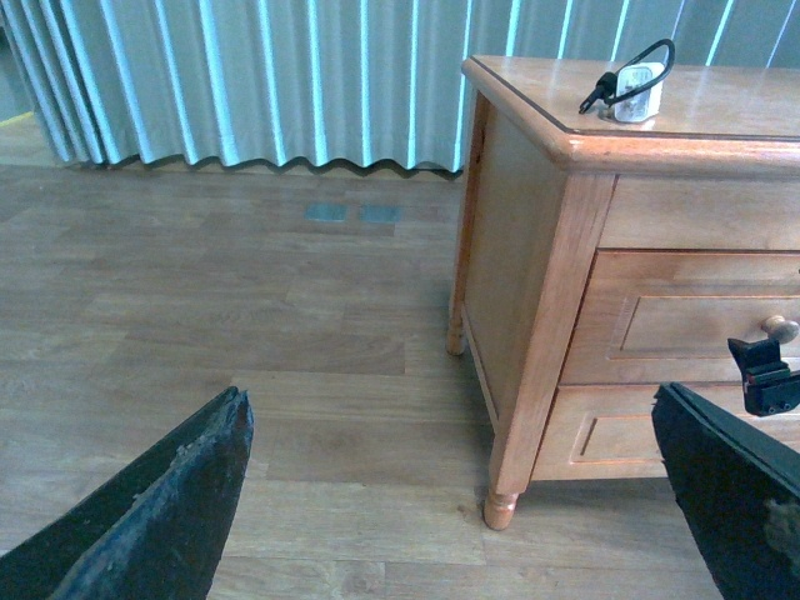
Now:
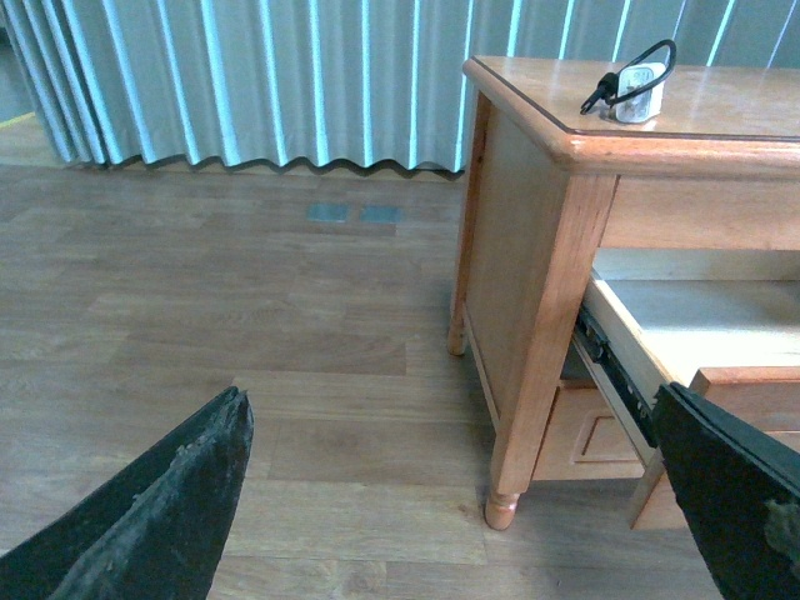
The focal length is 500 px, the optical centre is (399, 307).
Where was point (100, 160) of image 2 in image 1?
[98, 160]
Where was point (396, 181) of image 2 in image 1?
[395, 181]
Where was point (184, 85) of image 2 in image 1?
[182, 85]
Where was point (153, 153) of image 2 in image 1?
[151, 153]
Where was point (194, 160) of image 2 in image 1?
[192, 160]
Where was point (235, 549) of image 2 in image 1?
[234, 549]
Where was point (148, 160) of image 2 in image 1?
[146, 160]
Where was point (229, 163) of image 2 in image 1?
[227, 162]
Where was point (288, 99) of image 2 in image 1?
[286, 99]
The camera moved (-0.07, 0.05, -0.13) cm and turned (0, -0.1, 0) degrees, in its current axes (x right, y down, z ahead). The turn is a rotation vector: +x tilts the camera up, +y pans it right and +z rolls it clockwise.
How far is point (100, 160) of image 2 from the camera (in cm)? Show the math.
In image 1: (98, 160)
Lens distortion: small
With the camera's turn undone = (98, 160) rotated by (0, 0.1, 0) degrees = (99, 160)
Shift in x = 99 - 100 = -1 px, too small to triangulate
Estimated depth ≈ 188.4 cm
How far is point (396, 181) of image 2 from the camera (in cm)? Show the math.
In image 1: (395, 181)
Lens distortion: small
With the camera's turn undone = (395, 181) rotated by (0, 0.1, 0) degrees = (396, 181)
Shift in x = 396 - 396 = 0 px, too small to triangulate
Estimated depth ≈ 186.9 cm
